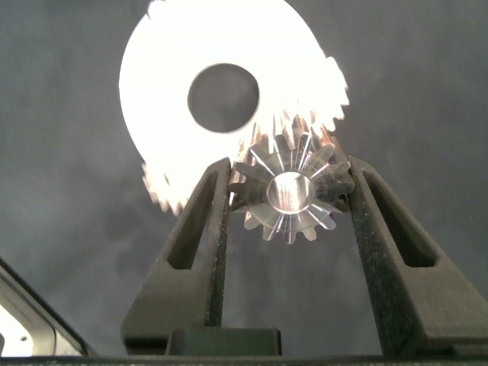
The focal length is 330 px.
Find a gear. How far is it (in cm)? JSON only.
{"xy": [291, 183], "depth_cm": 10.8}
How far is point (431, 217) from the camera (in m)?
0.229
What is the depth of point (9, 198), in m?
0.254
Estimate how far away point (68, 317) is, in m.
0.274
